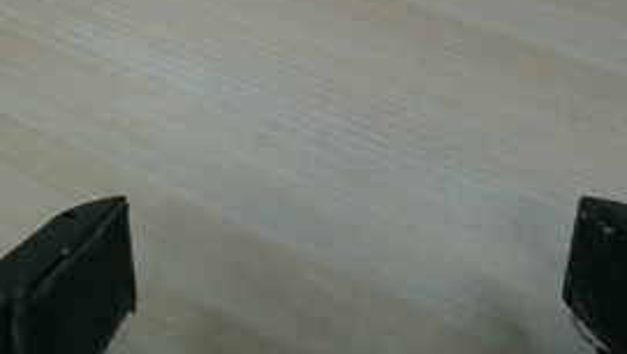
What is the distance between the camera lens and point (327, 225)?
12.1 centimetres

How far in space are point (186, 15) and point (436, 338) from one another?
0.11m

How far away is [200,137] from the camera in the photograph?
13.1 centimetres

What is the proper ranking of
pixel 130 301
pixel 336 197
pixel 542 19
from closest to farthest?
pixel 130 301 → pixel 336 197 → pixel 542 19

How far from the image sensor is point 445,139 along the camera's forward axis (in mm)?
130

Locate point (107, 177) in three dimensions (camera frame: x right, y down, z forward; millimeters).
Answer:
(-53, 0, 128)

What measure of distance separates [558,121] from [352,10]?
0.211 ft

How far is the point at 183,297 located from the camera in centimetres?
11.4

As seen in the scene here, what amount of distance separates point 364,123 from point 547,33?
0.197ft

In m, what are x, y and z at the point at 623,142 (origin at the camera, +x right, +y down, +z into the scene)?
(0.079, -0.009, 0.129)

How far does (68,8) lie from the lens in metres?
0.15

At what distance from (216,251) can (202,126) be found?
3.5 centimetres

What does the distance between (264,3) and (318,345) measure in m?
0.10

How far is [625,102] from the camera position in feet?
0.44

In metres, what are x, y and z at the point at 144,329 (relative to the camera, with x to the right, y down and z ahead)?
(-0.038, 0.034, 0.112)

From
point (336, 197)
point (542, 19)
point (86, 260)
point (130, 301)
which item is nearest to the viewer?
point (86, 260)

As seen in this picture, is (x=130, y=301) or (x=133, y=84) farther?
(x=133, y=84)

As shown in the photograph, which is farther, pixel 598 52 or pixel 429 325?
pixel 598 52

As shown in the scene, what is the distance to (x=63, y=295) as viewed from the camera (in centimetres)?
6.7

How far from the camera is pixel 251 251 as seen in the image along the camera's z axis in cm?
11.9

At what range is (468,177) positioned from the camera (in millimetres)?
125

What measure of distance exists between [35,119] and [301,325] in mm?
91
